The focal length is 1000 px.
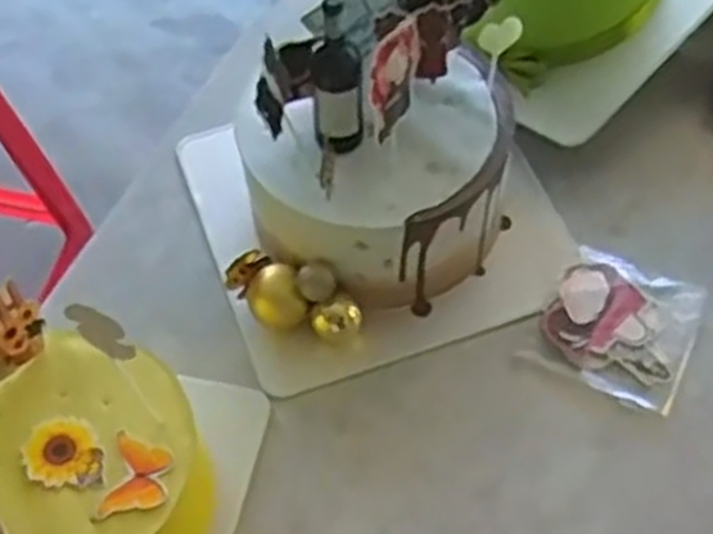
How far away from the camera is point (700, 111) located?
844 mm

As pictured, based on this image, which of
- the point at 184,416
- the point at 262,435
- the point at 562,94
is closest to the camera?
the point at 184,416

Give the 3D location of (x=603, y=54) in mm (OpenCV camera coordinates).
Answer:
(203, -171, 850)

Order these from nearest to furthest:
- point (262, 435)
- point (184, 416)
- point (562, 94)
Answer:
point (184, 416), point (262, 435), point (562, 94)

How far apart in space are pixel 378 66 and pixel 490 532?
31.0 centimetres

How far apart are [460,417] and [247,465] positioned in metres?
0.155

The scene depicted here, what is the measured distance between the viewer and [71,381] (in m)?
0.641

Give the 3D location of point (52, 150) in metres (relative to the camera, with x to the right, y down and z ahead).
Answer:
(-0.538, -0.199, 1.794)

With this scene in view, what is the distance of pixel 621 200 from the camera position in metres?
0.812

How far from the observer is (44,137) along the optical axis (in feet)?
5.918

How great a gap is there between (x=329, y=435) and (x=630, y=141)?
0.354 m

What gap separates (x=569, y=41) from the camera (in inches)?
32.56

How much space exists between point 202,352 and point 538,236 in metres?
0.276

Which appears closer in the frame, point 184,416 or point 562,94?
point 184,416

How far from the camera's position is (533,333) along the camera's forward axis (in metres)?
0.738

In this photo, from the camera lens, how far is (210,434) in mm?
690

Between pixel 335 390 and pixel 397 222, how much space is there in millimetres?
135

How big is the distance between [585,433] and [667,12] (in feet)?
1.240

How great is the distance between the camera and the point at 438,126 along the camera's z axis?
72.4 centimetres

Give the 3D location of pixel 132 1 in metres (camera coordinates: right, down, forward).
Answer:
(-0.420, -0.488, 1.942)

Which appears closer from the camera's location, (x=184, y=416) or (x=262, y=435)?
(x=184, y=416)

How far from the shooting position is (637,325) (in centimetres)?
73.0
